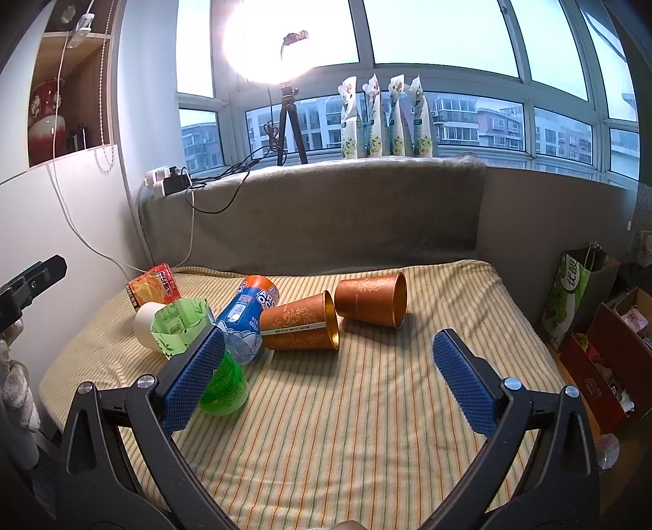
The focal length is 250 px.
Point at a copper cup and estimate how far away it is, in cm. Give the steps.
Location: (302, 324)
Edge pixels: (299, 300), (299, 349)
Apparent span = 349 - 300 = 49 px
Actual span ≈ 5.8 cm
Depth = focal length · actual span / apparent span = 250 · 5.8 / 49 = 29.6 cm
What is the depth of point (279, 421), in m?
0.205
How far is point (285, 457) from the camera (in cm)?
16.9
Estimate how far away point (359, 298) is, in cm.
30.8
